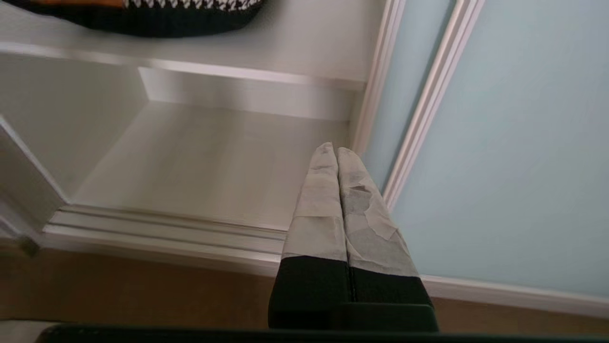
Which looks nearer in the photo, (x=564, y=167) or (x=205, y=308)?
(x=564, y=167)

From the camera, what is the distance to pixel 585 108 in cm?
37.1

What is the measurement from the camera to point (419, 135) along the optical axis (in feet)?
1.386

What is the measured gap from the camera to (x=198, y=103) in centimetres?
105.6

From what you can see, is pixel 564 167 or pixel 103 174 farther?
pixel 103 174

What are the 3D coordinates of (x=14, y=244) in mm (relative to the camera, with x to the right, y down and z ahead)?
(-676, 163, 708)

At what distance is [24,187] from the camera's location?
67.2 centimetres

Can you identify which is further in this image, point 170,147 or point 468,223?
point 170,147

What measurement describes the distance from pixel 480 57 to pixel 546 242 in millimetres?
457

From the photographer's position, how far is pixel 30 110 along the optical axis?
64.9 cm

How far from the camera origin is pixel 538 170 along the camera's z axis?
0.452m

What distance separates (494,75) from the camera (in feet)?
1.149

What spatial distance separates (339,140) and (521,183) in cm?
57.4

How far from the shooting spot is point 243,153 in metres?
0.927

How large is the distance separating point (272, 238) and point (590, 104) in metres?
0.624

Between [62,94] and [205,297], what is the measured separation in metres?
0.585

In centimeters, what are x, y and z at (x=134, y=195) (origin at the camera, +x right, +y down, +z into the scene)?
(-45.2, 5.6, 80.6)

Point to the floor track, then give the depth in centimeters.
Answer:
[166,229], 75.2 centimeters
